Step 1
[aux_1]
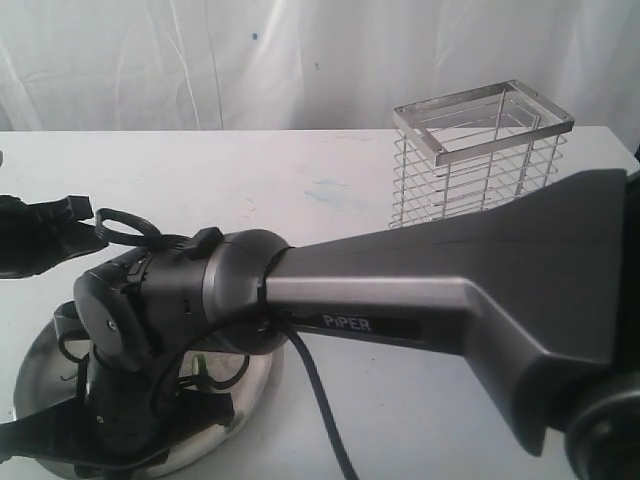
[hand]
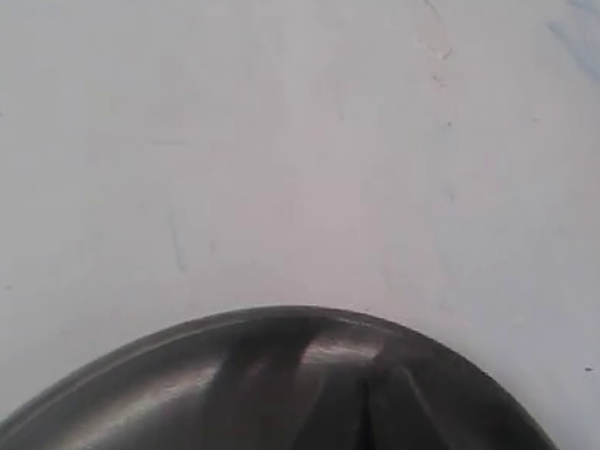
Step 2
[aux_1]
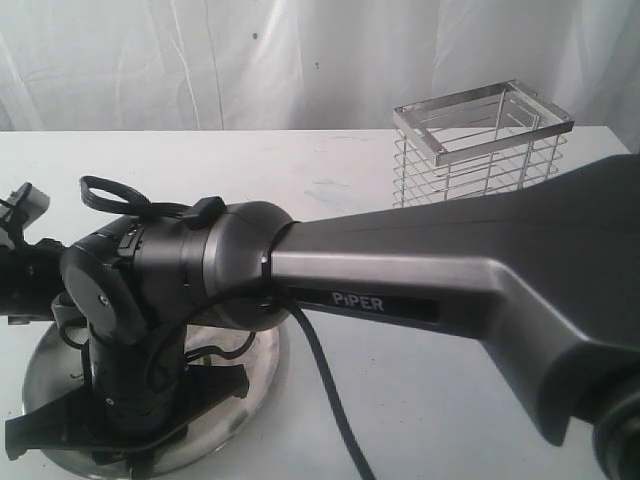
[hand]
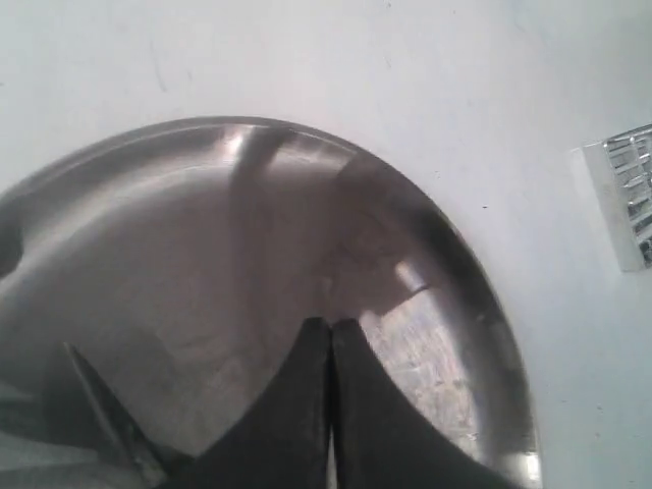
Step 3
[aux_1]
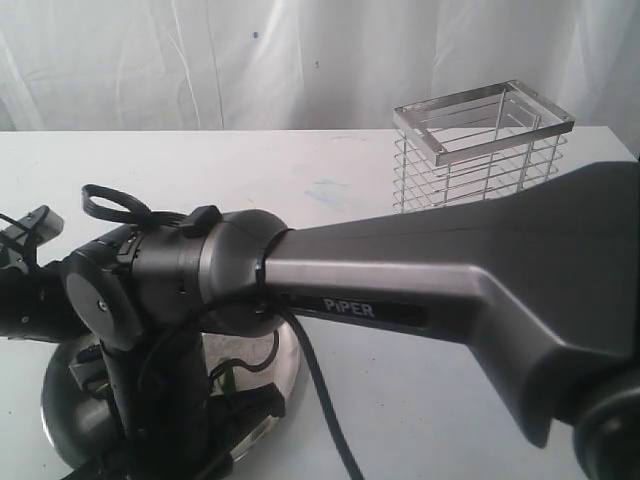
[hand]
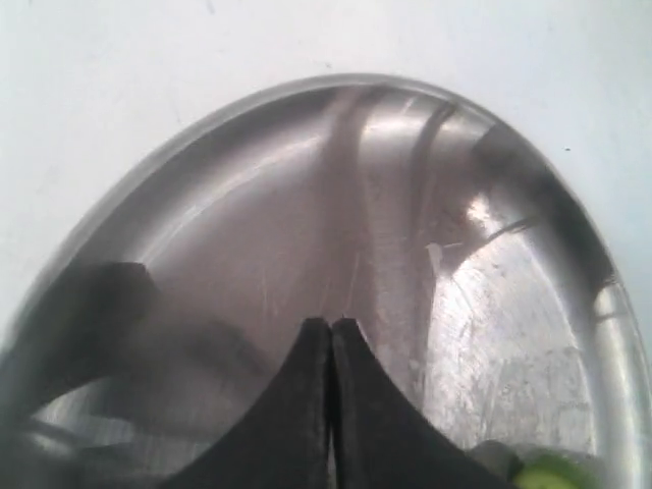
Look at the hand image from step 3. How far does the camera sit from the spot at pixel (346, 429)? About 73 millimeters.
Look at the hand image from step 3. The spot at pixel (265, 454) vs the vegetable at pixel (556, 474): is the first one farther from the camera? Nope.
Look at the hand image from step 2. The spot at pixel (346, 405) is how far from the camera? About 81 millimeters.
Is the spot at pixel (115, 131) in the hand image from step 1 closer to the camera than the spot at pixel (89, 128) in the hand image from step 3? Nope.
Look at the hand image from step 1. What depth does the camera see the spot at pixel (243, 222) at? About 248 millimeters.
